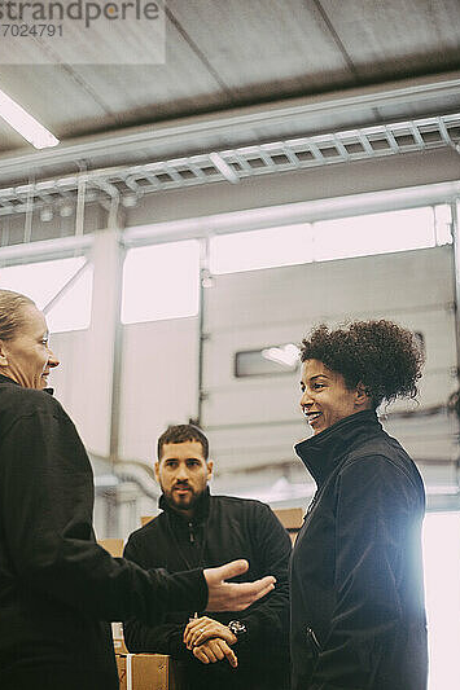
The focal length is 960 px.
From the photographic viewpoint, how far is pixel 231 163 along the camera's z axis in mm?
4578

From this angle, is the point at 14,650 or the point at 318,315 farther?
the point at 318,315

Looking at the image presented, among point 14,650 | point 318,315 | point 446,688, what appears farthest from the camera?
point 318,315

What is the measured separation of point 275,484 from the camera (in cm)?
407

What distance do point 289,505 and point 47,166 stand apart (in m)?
2.13

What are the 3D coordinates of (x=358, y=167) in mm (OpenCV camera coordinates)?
(582, -806, 4370)

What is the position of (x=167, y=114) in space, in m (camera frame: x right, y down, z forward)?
(-0.30, -1.10, 4.59)

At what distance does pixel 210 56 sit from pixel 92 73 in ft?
1.79

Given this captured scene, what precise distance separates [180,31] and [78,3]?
0.43 meters

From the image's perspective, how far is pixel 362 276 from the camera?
4243 millimetres

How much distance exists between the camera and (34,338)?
5.99 feet

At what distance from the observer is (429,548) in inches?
149

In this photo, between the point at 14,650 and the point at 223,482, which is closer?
the point at 14,650

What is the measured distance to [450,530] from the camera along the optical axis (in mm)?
3767

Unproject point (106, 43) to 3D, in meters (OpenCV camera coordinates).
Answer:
(-0.52, -1.28, 4.09)

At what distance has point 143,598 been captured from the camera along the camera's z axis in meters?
1.52

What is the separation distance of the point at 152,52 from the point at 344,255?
3.98 ft

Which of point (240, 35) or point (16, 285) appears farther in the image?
point (16, 285)

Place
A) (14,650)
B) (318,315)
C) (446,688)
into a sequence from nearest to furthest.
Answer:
(14,650) → (446,688) → (318,315)

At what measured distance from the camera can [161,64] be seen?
422cm

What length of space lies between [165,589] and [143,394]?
286 cm

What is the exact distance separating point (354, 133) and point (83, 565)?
10.8 ft

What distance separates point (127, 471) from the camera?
4.30 metres
